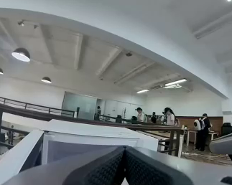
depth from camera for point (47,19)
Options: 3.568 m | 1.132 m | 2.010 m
1.132 m
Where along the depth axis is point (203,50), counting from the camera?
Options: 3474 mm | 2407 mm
2407 mm
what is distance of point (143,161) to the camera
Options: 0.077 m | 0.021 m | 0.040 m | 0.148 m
0.077 m
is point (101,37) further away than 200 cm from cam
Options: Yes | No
No
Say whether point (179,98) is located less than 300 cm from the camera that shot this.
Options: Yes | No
No
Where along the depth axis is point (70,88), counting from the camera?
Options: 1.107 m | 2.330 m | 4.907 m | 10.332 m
4.907 m
